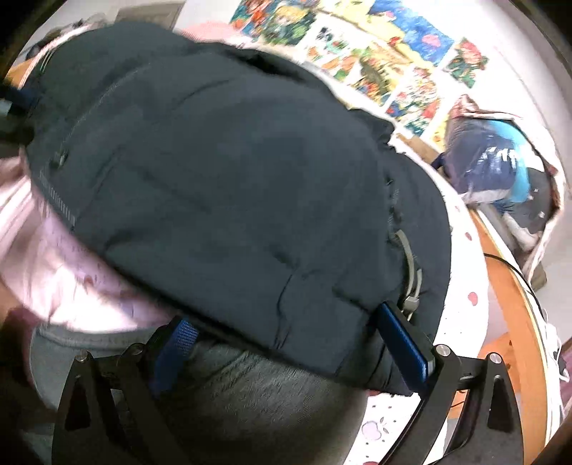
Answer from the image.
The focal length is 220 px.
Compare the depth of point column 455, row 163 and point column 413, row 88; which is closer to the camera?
Point column 455, row 163.

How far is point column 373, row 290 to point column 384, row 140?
Approx. 39.0 cm.

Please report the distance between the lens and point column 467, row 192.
Approx. 37.6 cm.

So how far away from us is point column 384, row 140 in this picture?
Approx. 38.6 cm.

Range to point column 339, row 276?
Approx. 10.9 cm.

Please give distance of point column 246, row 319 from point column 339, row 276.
Approx. 5.0 cm.

